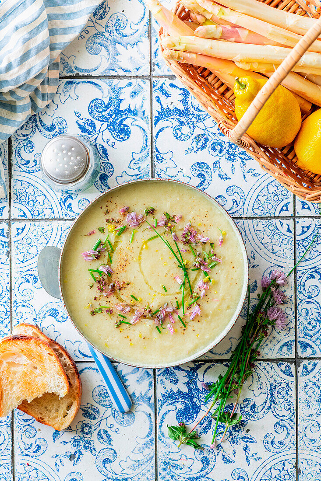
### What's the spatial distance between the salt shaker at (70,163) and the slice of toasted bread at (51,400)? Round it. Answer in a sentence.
I get 0.26m.

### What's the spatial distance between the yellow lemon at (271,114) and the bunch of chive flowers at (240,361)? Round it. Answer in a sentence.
I get 0.27m.

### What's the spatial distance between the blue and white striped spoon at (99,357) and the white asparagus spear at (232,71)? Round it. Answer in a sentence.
I get 0.33m.

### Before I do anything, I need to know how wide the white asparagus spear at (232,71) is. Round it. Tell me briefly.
About 0.02m, judging by the image.

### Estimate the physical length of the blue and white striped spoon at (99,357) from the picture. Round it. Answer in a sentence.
I'd say 0.20m.

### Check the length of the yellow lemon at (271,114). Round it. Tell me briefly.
0.08m.

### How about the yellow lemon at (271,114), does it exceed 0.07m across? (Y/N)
N

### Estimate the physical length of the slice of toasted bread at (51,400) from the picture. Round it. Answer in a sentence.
It's 0.12m long.

